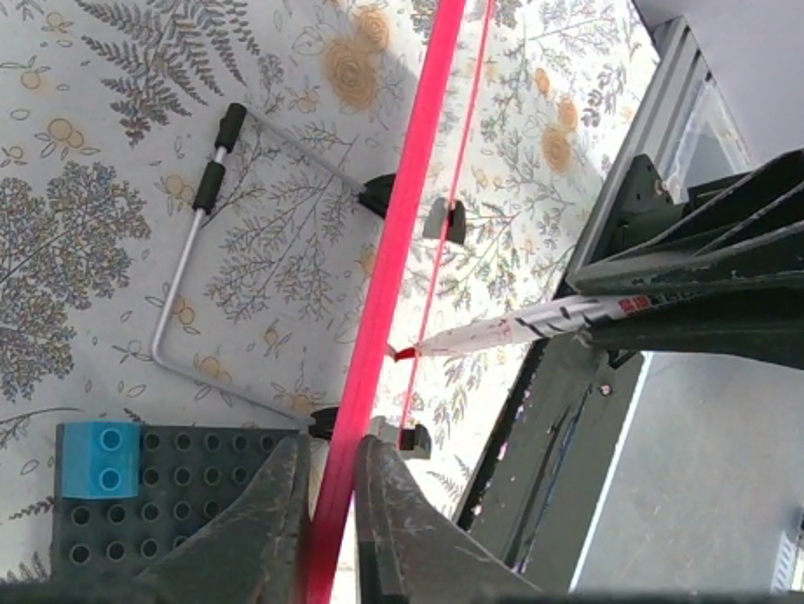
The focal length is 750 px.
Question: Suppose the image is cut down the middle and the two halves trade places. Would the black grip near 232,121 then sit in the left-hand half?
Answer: No

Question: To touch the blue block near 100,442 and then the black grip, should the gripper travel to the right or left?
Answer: Right

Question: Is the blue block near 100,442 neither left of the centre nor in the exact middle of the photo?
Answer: No

